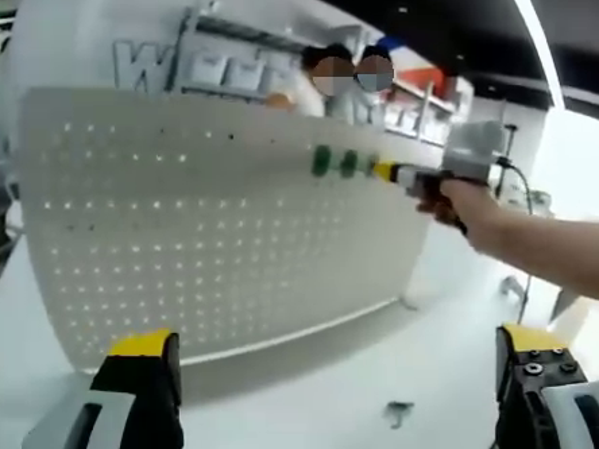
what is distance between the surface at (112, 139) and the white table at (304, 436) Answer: 16.2 in
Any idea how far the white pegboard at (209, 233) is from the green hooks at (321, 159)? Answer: 6.8 in
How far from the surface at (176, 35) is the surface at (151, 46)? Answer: 9.8 in
